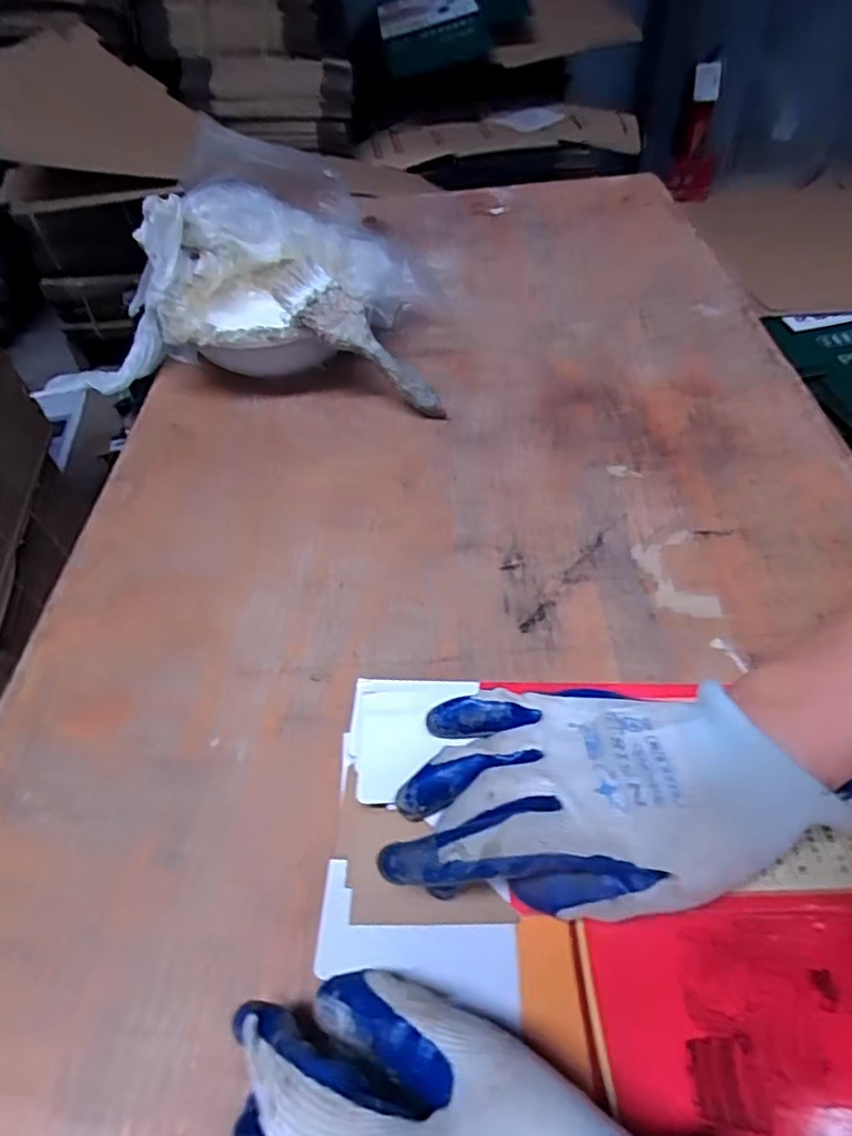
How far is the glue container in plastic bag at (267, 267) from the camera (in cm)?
59.0
